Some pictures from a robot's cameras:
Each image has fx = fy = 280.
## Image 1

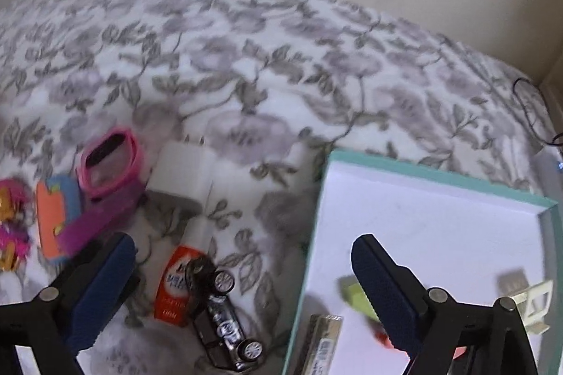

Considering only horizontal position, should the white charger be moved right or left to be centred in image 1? Right.
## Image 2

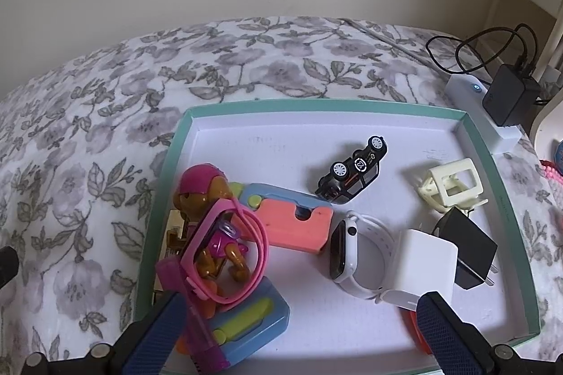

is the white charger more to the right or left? Right.
